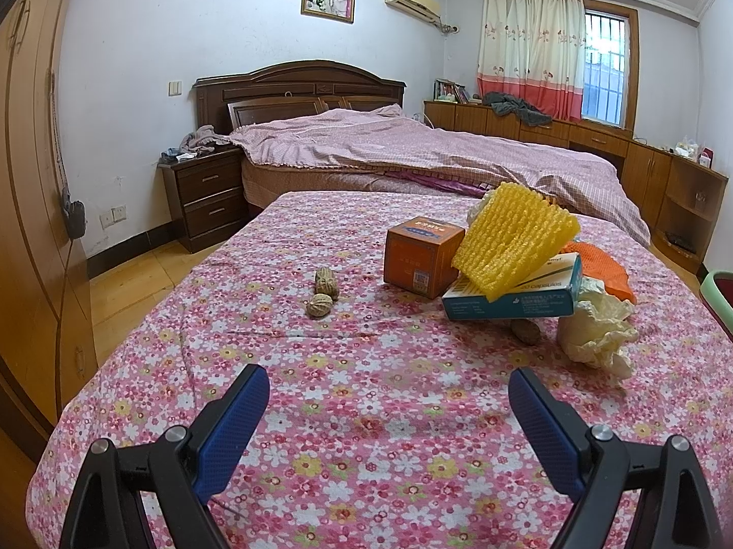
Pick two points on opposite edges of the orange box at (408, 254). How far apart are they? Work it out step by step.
Actual span ≈ 4.9 cm
Edges: (385, 251), (450, 261)
Span in the image = √((450 - 385)² + (261 - 251)²) = 66 px
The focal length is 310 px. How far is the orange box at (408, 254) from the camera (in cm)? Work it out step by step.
Depth = focal length × actual span / span in the image = 310 × 4.9 / 66 = 23.0 cm
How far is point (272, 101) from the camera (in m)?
1.749
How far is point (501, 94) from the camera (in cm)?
280.6
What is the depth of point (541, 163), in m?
1.212
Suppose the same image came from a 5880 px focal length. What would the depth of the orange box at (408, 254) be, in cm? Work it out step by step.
Depth = focal length × actual span / span in the image = 5880 × 4.9 / 66 = 436.5 cm
